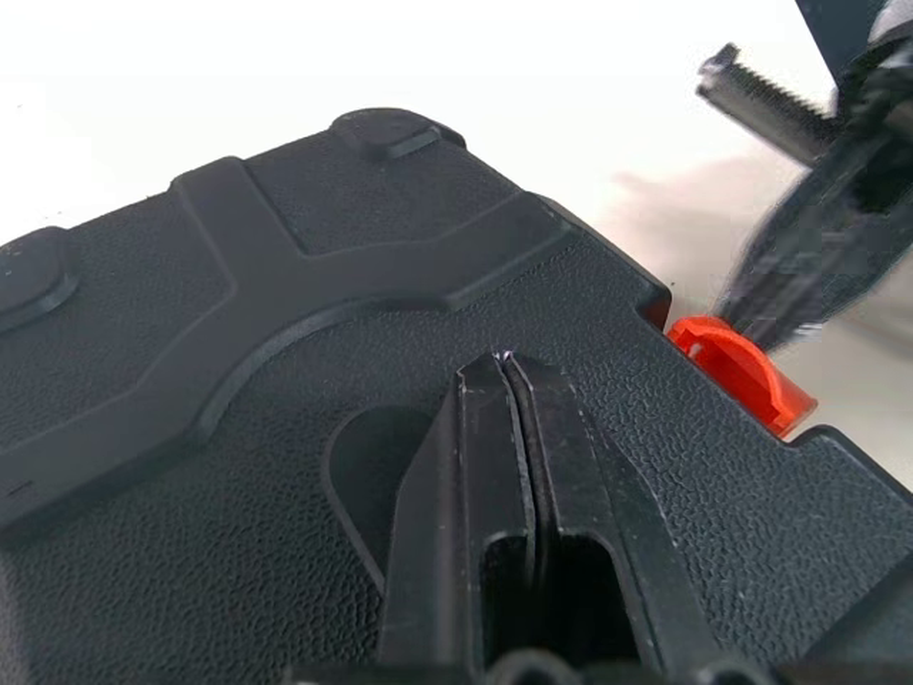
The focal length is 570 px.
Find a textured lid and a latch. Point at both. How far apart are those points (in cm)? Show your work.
Textured lid: at (284, 430), depth ≈ 10.0 cm
Latch: at (733, 367), depth ≈ 11.1 cm
Offset across the image ≈ 8.6 cm
Depth offset = 11.1 - 10.0 = 1.1 cm
Distance = √(offset across the image² + depth offset²) = √(8.6² + 1.1²) = 8.7 cm
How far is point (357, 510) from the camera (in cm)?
8.9
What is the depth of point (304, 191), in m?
0.14
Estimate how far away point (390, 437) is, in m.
0.10
